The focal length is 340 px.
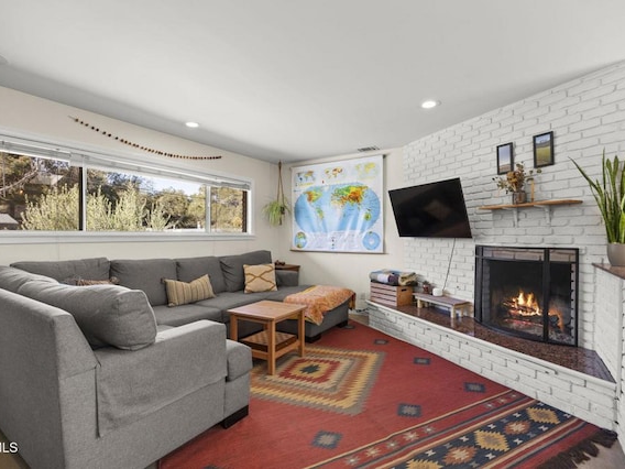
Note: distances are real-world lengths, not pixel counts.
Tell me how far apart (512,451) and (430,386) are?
2.63 ft

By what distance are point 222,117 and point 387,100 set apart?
5.33ft

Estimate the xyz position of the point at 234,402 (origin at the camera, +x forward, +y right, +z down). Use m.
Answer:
(2.13, -0.48, 1.04)

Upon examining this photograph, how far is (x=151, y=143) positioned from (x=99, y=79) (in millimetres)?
1268

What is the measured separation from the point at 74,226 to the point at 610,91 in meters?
4.61

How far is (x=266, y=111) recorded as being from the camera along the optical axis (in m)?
3.28

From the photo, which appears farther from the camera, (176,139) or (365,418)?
(176,139)

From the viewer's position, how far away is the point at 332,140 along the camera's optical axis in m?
4.18

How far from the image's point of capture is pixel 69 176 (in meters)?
3.34

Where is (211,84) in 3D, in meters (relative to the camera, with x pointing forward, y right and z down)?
(2.70, -0.78, -1.18)

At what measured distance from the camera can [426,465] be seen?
1.74 meters

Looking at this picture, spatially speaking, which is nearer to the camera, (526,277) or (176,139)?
(526,277)

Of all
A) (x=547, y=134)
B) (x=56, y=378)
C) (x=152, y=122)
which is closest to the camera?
(x=56, y=378)

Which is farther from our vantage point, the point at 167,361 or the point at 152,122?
the point at 152,122

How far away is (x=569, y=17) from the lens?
1.82 metres

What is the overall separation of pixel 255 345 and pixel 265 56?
2366mm

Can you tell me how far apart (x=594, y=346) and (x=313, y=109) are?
2.96 meters

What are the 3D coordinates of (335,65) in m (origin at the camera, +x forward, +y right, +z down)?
(2.40, 0.16, -1.19)

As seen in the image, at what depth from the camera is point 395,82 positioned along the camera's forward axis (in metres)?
2.62

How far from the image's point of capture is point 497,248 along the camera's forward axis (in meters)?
3.10

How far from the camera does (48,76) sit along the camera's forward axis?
8.63ft

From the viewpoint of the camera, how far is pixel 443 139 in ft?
12.3

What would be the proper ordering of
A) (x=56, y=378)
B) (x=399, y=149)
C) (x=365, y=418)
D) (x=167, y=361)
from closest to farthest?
1. (x=56, y=378)
2. (x=167, y=361)
3. (x=365, y=418)
4. (x=399, y=149)
